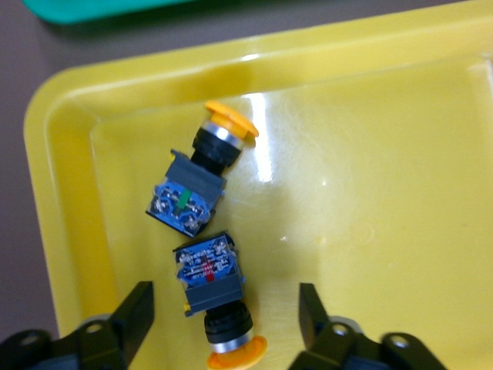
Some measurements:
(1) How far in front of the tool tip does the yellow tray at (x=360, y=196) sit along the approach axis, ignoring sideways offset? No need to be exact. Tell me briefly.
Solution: Around 4 cm forward.
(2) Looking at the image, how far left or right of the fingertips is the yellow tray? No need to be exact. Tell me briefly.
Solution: Best guess: 9 cm to the right.
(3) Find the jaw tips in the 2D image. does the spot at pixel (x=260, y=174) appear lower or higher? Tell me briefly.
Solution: In the 2D image, the spot at pixel (x=260, y=174) appears higher than the jaw tips.
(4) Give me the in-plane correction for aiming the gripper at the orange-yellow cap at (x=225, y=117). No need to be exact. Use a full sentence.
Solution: 0 cm to the left and 10 cm up should do it.
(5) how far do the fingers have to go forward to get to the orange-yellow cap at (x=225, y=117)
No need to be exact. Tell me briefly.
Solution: Around 2 cm to go.
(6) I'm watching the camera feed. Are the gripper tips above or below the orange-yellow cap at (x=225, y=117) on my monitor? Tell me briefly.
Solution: The gripper tips appear below the orange-yellow cap at (x=225, y=117) in the image.
